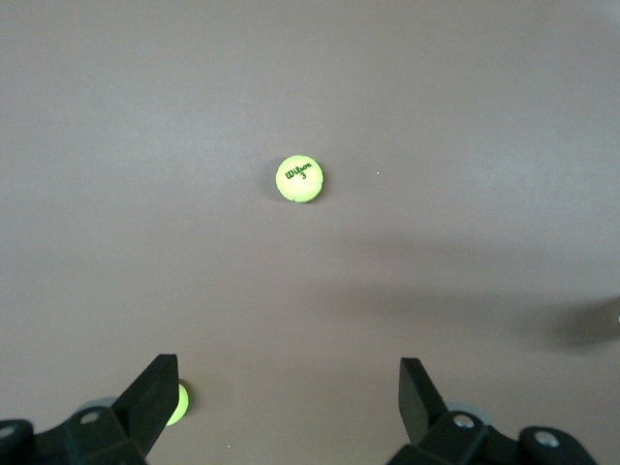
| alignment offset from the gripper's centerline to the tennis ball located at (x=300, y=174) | left 0.3 in and up 4.6 in |
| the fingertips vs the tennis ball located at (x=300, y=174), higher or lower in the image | lower |
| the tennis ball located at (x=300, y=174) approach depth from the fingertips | 14.8 in |
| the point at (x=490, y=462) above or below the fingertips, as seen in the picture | below |
